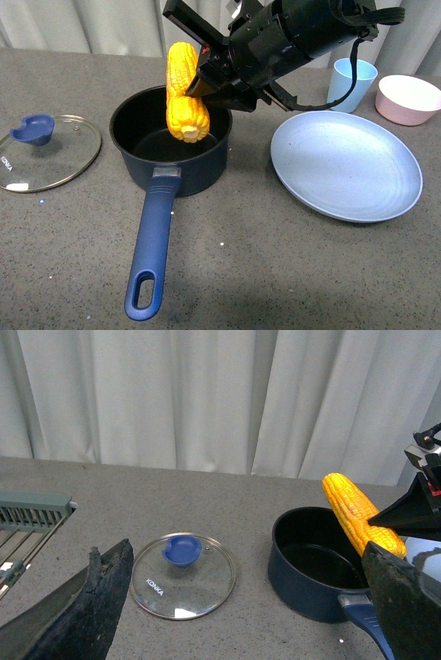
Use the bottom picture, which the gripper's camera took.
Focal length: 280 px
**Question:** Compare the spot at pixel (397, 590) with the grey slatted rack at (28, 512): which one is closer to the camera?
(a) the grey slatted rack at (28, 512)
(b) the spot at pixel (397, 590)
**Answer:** (b) the spot at pixel (397, 590)

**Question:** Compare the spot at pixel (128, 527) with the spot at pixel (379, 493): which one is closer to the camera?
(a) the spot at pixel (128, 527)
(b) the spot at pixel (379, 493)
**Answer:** (a) the spot at pixel (128, 527)

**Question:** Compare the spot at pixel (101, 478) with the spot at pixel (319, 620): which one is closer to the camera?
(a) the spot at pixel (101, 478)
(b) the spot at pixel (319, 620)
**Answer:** (b) the spot at pixel (319, 620)

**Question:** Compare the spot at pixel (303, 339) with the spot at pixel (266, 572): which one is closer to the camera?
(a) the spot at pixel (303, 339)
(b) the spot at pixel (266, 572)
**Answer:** (b) the spot at pixel (266, 572)

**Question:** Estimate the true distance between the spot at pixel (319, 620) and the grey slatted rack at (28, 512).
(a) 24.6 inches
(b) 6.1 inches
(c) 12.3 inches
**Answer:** (a) 24.6 inches

